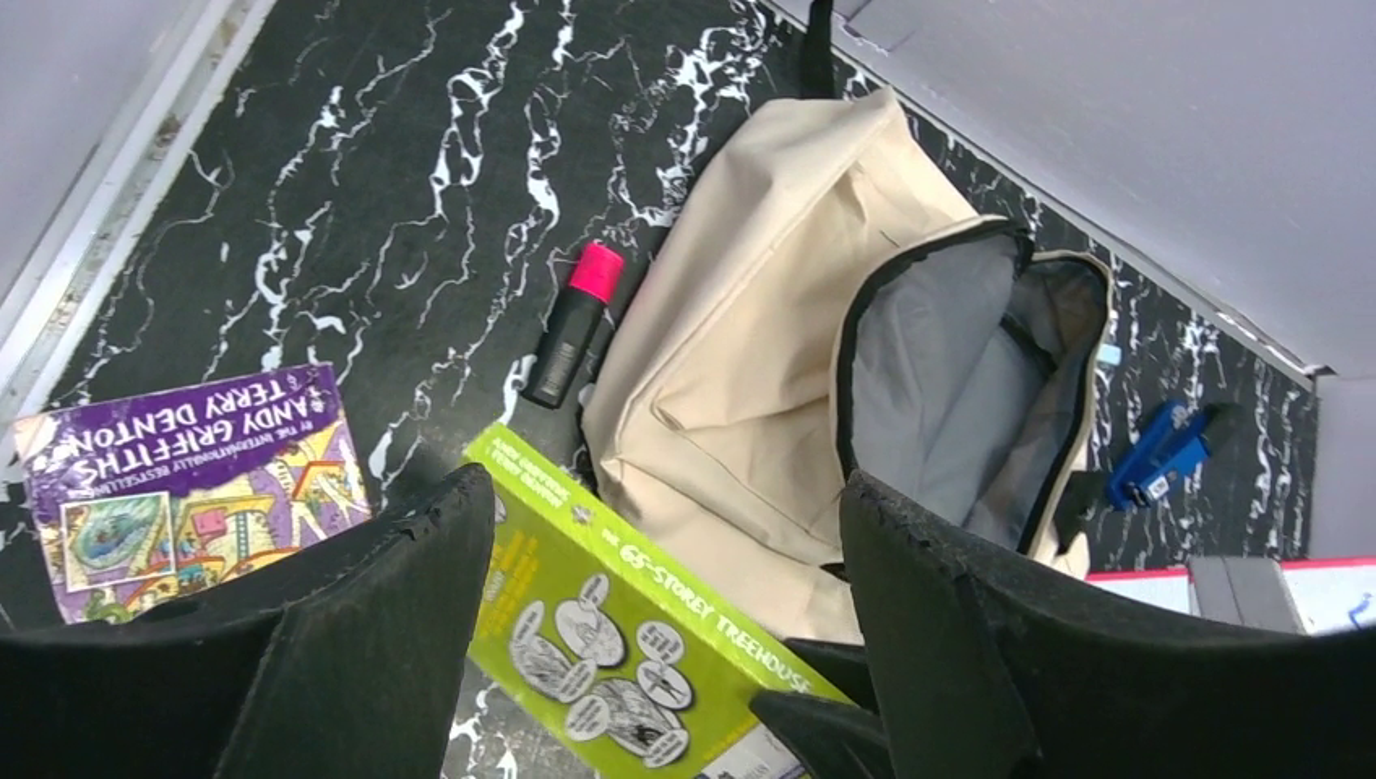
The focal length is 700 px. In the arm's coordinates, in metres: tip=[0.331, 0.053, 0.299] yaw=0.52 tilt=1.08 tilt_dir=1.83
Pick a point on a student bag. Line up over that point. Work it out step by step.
Student bag: pixel (765, 359)
Where the gripper would land: (452, 491)
Gap right in the picture ~ 0.183 m
Gap up in the picture ~ 0.084 m
Picture right, in the arm's axes = (cos(yaw), sin(yaw)) = (cos(0.52), sin(0.52)) = (0.868, 0.497)
Picture up, in the arm's axes = (-sin(yaw), cos(yaw)) = (-0.497, 0.868)
Move = gap right * picture right + gap up * picture up = 0.183 * (0.868, 0.497) + 0.084 * (-0.497, 0.868) = (0.117, 0.164) m
New position = tip + move = (0.331, 0.053) + (0.117, 0.164) = (0.448, 0.217) m
Length of the move = sqrt(0.117**2 + 0.164**2) = 0.201 m
Lined up before moving (within 0.02 m)? 0.201 >= 0.02, so no
